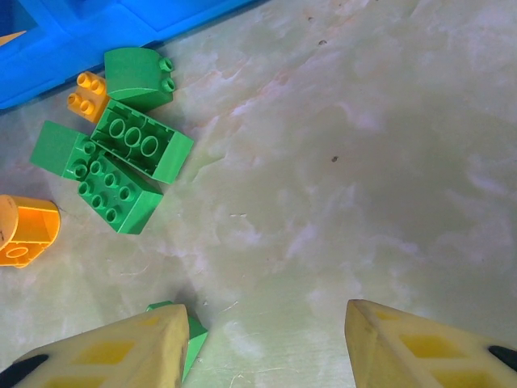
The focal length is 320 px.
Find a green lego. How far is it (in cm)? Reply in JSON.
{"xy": [139, 80], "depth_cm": 20.1}
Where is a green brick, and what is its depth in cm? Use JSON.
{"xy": [117, 193], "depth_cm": 19.7}
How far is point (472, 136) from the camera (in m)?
0.148
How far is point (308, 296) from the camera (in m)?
0.163
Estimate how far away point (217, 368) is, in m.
0.175
